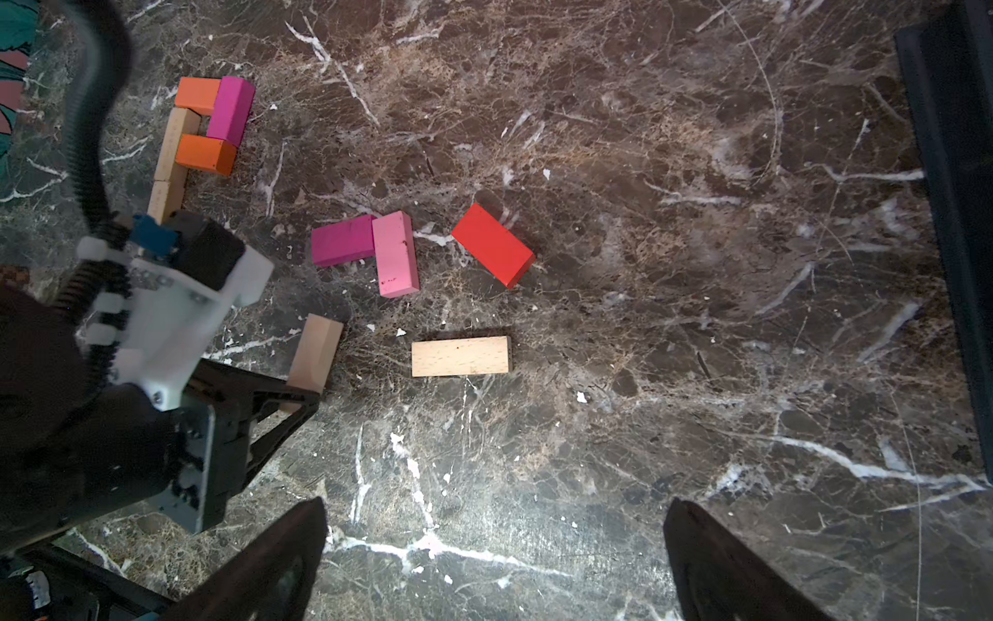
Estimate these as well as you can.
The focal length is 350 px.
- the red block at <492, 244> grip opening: 3.0 centimetres
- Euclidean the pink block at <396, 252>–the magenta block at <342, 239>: 5.4 centimetres
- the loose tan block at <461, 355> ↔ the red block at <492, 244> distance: 8.0 centimetres
